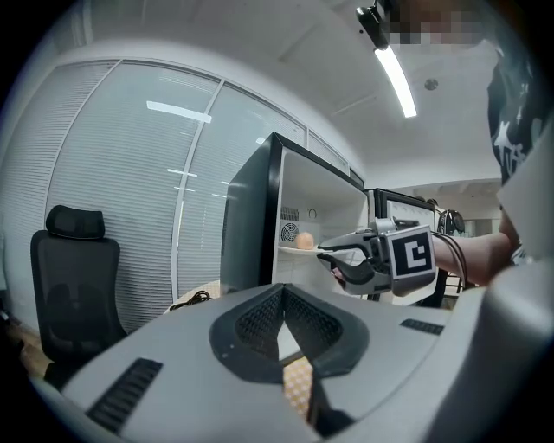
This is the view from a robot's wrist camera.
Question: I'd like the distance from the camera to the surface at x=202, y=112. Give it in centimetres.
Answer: 76 cm

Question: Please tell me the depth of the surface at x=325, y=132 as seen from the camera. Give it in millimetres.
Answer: 1742 mm

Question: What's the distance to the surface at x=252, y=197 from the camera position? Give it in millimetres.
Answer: 231 mm

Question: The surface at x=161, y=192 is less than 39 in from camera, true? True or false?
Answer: true

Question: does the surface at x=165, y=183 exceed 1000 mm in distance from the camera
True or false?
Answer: false

